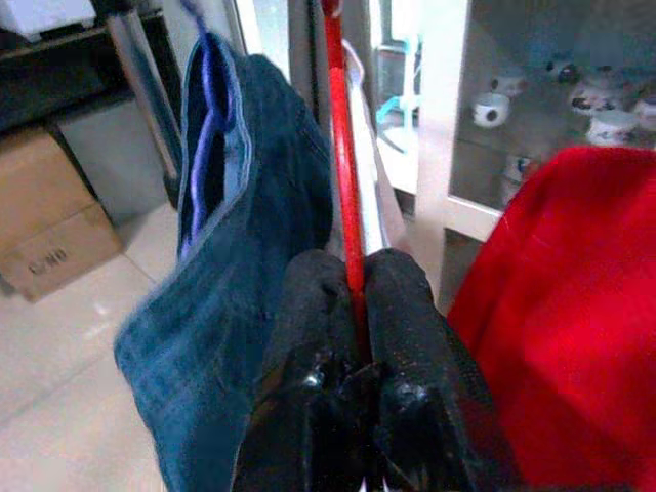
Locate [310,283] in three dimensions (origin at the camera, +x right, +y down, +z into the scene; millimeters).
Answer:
(-4, 8, 77)

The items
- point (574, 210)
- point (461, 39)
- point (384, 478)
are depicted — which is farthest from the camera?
point (461, 39)

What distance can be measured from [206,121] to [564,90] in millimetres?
574

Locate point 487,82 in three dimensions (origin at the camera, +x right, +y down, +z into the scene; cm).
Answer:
(22.7, -22.7, 60.5)

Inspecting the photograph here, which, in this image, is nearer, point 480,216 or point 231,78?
point 231,78

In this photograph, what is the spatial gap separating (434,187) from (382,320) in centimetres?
65.3

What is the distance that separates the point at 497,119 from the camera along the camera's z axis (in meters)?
0.631

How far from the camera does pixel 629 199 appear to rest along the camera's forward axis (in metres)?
0.164

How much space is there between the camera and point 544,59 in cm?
57.3

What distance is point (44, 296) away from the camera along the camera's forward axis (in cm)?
132.4

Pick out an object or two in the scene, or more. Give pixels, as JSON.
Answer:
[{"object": "thin red hanger", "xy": [343, 174]}]

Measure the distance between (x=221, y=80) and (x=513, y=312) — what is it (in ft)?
0.663

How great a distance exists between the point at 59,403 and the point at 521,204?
1167mm

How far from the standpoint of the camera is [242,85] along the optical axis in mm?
203

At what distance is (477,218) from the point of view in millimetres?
673

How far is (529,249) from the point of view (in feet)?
0.757

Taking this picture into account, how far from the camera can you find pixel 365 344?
73 mm

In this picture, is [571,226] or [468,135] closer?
[571,226]
